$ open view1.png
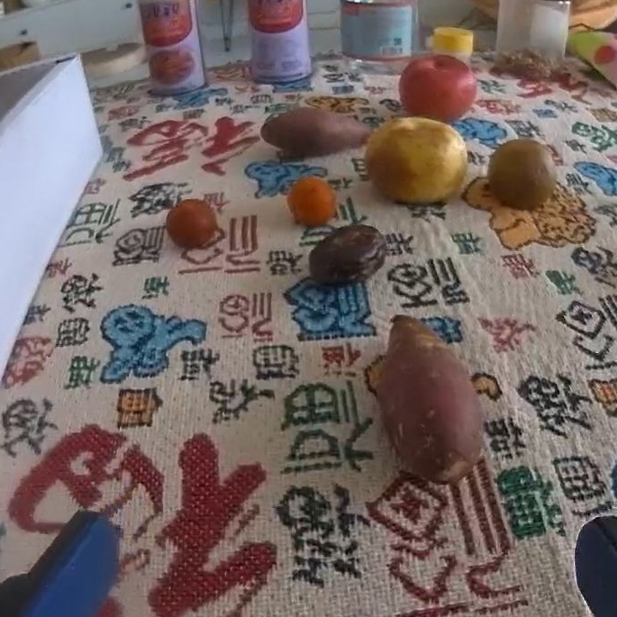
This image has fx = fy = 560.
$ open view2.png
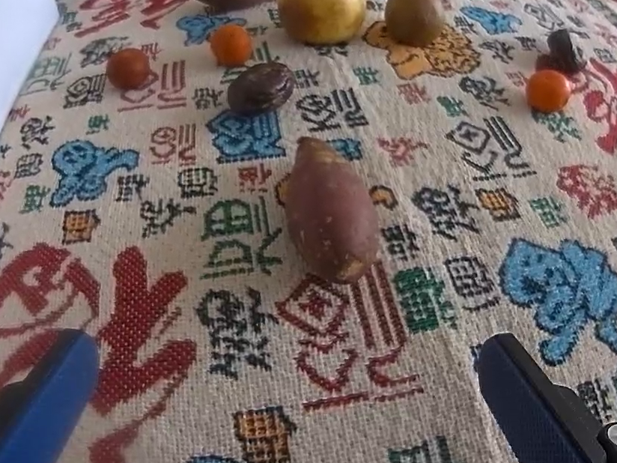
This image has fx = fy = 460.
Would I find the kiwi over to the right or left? right
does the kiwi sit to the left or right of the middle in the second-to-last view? right
